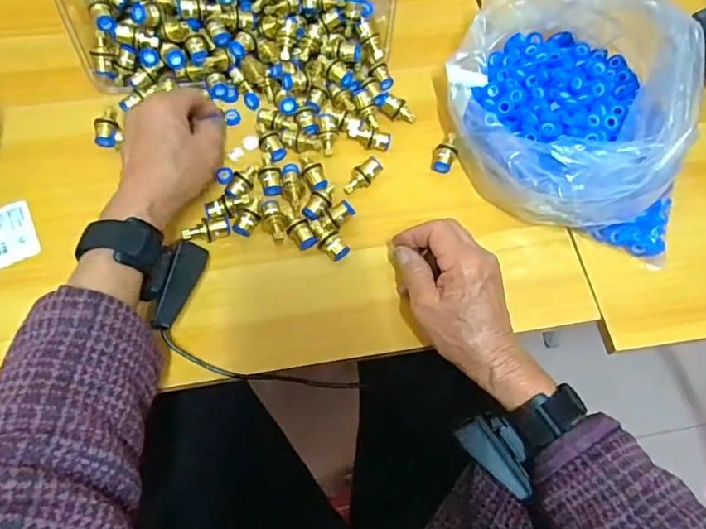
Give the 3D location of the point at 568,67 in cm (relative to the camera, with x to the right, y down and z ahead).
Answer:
(20.0, -18.4, 47.9)

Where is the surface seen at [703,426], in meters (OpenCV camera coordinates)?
(0.607, 0.282, 0.899)

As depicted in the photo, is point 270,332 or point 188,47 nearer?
point 270,332

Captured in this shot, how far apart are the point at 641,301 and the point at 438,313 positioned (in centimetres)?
19.3

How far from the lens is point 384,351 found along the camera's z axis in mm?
423

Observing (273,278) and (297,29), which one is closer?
(273,278)

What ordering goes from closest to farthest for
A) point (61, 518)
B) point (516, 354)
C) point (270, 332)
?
point (61, 518), point (516, 354), point (270, 332)

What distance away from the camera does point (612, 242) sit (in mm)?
462

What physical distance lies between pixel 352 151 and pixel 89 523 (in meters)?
0.367

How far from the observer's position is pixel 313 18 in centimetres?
51.9

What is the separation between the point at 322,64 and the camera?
1.658ft

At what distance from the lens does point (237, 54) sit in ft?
1.611

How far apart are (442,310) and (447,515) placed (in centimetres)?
16.1

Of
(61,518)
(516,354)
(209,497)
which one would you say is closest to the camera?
(61,518)

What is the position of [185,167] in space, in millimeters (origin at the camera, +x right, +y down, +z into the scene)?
(-125, -72, 384)

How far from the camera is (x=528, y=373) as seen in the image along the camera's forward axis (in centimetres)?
37.0

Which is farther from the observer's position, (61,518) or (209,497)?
(209,497)

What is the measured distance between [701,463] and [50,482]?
3.259ft

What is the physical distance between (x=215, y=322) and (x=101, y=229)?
11.9 cm

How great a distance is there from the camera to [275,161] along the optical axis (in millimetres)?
481

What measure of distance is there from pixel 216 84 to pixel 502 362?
0.371m

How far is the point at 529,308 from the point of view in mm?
489

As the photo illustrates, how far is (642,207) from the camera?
438 mm
